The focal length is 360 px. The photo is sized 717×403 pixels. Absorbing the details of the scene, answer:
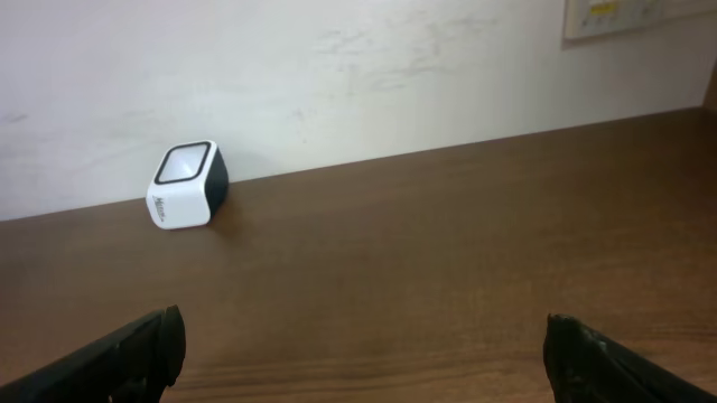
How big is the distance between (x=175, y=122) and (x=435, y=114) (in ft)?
1.396

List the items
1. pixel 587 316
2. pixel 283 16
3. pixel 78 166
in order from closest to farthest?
pixel 587 316 < pixel 283 16 < pixel 78 166

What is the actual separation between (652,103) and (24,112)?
3.353 ft

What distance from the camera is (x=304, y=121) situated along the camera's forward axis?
0.596m

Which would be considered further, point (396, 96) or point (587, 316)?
point (396, 96)

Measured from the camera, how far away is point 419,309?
0.319 meters

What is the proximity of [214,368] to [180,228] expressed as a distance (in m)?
0.281

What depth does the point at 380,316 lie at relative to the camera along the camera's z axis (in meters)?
0.320

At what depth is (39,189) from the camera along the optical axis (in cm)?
65.0

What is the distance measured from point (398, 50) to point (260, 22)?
8.06 inches

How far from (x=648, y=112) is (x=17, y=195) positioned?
1.112 m

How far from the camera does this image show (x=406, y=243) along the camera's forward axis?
1.331 ft

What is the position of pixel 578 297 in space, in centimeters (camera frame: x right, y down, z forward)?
(18.7, 8.1, 30.1)

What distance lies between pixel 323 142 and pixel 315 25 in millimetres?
181

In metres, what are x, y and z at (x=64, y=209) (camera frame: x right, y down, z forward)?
(-0.543, 0.018, 0.672)

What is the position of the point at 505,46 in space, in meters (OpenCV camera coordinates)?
(0.226, -0.231, 0.543)

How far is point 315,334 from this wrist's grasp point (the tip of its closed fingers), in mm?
238

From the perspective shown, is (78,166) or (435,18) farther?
(78,166)

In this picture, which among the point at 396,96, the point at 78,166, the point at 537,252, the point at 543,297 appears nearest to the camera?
the point at 543,297

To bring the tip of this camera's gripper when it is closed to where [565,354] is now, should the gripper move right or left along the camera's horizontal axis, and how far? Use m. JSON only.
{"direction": "right", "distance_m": 0.049}

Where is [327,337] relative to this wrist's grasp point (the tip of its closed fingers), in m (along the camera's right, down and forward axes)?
(-0.023, 0.083, 0.216)

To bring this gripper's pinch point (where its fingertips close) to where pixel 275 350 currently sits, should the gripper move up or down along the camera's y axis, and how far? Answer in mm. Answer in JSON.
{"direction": "down", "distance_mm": 93}

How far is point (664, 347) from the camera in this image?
0.826 feet

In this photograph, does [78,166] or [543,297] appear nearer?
[543,297]

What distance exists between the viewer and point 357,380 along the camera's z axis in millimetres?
270

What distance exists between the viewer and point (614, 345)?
0.242ft

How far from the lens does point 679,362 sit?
0.242m
